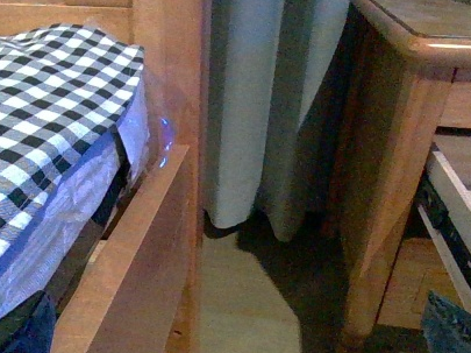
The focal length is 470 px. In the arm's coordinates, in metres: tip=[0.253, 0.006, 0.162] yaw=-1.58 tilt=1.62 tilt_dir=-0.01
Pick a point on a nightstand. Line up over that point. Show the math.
Nightstand: pixel (428, 34)
Going straight down, the gripper lands: below the image
Gap right in the image ≈ 0.213 m
Gap up in the image ≈ 0.388 m
Image right, in the arm's axes = (cos(yaw), sin(yaw)) = (cos(-1.58), sin(-1.58)) = (-0.009, -1.000)
Image up, in the arm's axes = (-sin(yaw), cos(yaw)) = (1.000, -0.009)
Move = gap right × image right + gap up × image up = 0.213 × (-0.009, -1.000) + 0.388 × (1.000, -0.009) = (0.386, -0.216) m
New position = tip + move = (0.253, 0.006) + (0.386, -0.216) = (0.639, -0.210) m
Length of the move = √(0.386² + (-0.216)²) = 0.442 m
Already lined up (within 0.02 m)? 0.442 ≥ 0.02, so no
